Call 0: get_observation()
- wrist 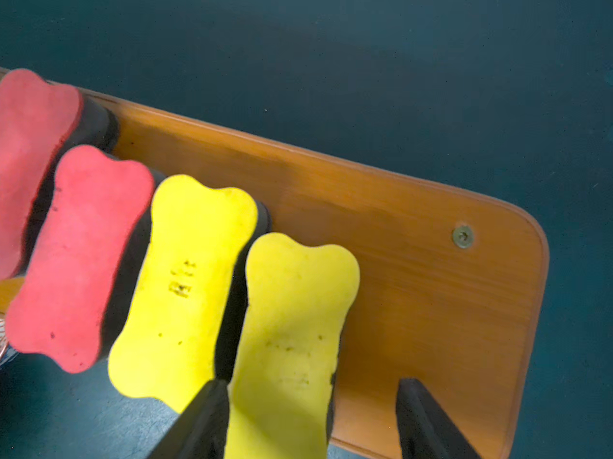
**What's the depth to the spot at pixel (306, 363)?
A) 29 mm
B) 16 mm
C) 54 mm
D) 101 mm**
D)

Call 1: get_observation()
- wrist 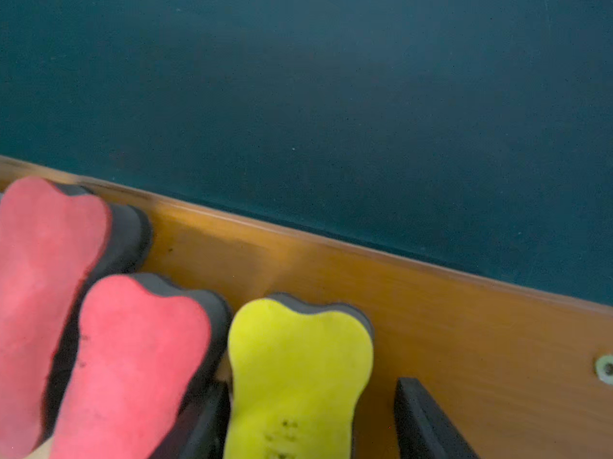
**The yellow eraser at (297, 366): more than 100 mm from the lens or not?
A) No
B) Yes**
A)

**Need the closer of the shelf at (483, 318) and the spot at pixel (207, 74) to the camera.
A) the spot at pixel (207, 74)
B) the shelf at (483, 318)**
B)

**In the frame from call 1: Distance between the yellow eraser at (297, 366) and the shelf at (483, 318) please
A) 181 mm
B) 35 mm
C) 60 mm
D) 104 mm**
C)

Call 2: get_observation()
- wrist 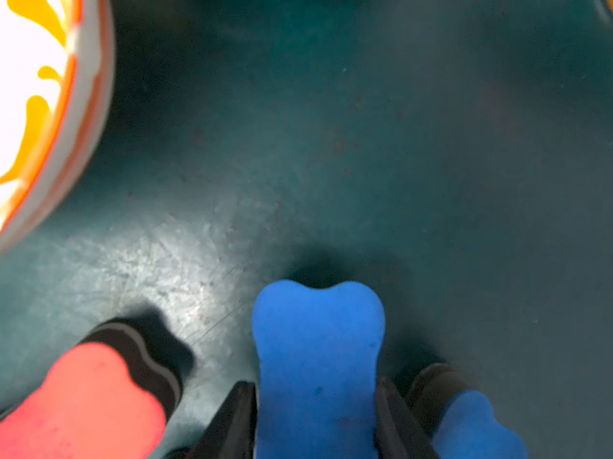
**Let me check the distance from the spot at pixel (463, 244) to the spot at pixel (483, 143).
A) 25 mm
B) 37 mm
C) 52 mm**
B)

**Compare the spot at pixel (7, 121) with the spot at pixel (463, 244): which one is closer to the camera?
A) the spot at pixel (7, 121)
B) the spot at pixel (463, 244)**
A)

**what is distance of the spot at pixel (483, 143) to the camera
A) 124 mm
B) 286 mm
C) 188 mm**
A)

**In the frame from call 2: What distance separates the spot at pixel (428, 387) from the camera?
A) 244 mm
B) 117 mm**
B)

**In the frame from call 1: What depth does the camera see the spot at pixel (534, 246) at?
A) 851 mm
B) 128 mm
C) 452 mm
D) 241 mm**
D)

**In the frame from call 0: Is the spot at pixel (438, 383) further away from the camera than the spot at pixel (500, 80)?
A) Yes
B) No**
B)

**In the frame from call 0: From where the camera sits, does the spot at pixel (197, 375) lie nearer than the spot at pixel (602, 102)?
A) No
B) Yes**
B)

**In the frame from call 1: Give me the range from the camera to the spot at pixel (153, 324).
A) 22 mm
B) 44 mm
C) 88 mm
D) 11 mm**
C)

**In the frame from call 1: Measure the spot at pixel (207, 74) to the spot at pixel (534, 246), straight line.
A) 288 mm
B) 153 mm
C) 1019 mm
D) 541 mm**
A)

